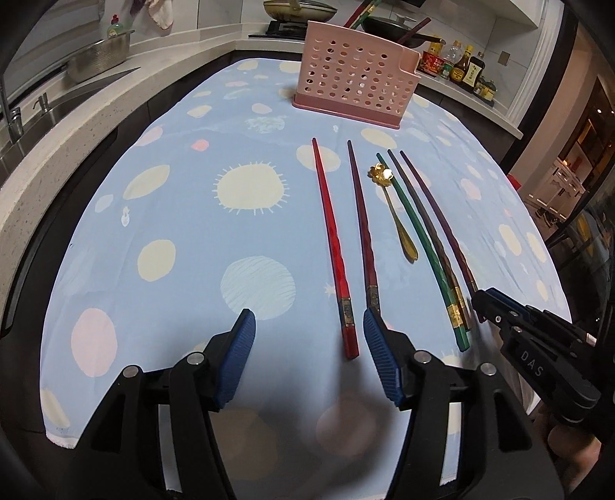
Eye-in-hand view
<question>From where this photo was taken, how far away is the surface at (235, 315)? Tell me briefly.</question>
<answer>Roughly 5.4 inches.</answer>
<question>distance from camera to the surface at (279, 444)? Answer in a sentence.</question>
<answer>That's 3.9 inches.</answer>
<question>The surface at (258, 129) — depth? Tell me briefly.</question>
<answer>Around 10.2 inches.</answer>
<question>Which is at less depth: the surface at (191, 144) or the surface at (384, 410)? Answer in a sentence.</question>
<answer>The surface at (384, 410) is nearer.</answer>
